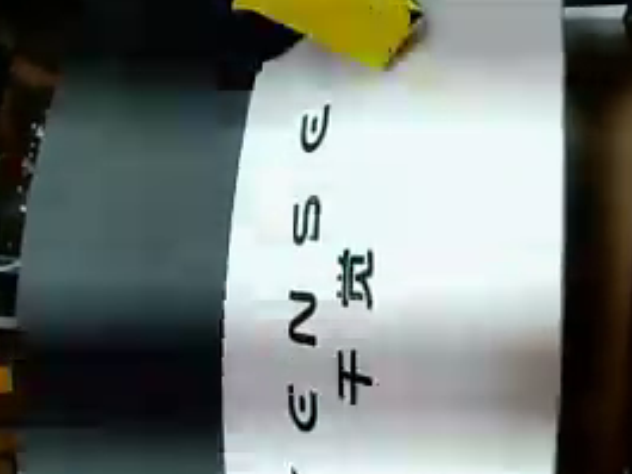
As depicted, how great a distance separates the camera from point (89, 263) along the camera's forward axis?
1.190ft

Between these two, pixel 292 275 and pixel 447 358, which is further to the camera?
pixel 292 275

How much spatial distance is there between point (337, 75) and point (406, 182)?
0.050 metres

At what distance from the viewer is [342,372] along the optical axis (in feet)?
0.399

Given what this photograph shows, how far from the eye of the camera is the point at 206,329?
0.258m

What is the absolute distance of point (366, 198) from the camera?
0.124 metres

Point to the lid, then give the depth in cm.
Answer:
(413, 270), 10.7 cm

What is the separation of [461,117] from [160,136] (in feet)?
0.844

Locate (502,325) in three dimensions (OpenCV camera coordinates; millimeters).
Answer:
(34, 16, 87)

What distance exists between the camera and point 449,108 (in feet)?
0.351

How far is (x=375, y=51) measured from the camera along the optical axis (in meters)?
0.129

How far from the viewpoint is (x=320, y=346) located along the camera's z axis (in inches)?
5.12

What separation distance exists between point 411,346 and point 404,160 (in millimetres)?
43

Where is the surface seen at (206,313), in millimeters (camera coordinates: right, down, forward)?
(-59, 37, 259)

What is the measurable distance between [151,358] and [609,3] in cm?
29.3

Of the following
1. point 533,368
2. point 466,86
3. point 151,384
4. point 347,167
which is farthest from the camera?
point 151,384

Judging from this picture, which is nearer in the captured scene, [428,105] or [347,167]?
[428,105]

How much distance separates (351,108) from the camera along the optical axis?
0.449 ft
